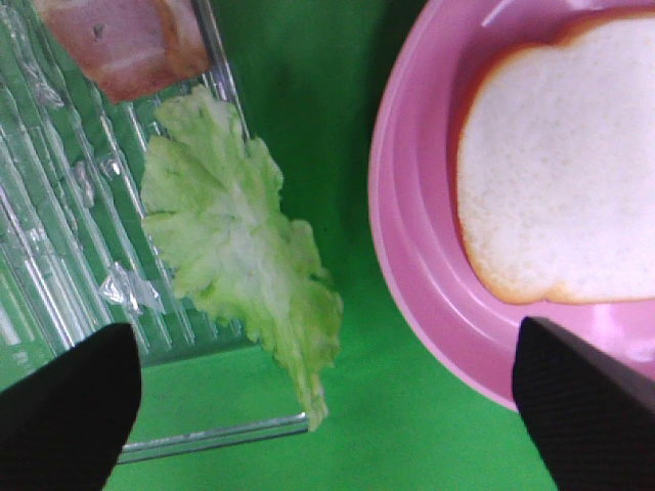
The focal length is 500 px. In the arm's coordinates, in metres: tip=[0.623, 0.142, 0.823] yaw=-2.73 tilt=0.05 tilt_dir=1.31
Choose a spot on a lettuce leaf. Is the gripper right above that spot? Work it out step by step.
Lettuce leaf: pixel (247, 261)
Going straight down, the gripper lands at: (326, 324)
Offset right in the image ≈ -0.030 m
Offset up in the image ≈ -0.011 m (measured parallel to the ground, though from here the point appears above the landing spot)
Image right, in the arm's axes = (cos(yaw), sin(yaw)) = (cos(-2.73), sin(-2.73)) = (-0.916, -0.400)
Image up, in the arm's axes = (-sin(yaw), cos(yaw)) = (0.400, -0.916)
Move = offset right * image right + offset up * image up = -0.030 * (-0.916, -0.400) + (-0.011) * (0.400, -0.916) = (0.023, 0.022) m
Goal = tip + move = (0.623, 0.142) + (0.023, 0.022) = (0.646, 0.164) m
Length of the move = sqrt(0.023^2 + 0.022^2) = 0.032 m
Lined up (within 0.02 m)? 0.032 >= 0.02, so no
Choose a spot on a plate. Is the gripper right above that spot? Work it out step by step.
Plate: pixel (467, 327)
Going straight down, the gripper lands at: (326, 324)
Offset right in the image ≈ 0.058 m
Offset up in the image ≈ -0.043 m
Image right, in the arm's axes = (cos(yaw), sin(yaw)) = (cos(-2.73), sin(-2.73)) = (-0.916, -0.400)
Image up, in the arm's axes = (-sin(yaw), cos(yaw)) = (0.400, -0.916)
Move = offset right * image right + offset up * image up = 0.058 * (-0.916, -0.400) + (-0.043) * (0.400, -0.916) = (-0.070, 0.016) m
Goal = tip + move = (0.623, 0.142) + (-0.070, 0.016) = (0.553, 0.158) m
Length of the move = sqrt((-0.070)^2 + 0.016^2) = 0.072 m
Lined up (within 0.02 m)? 0.072 >= 0.02, so no
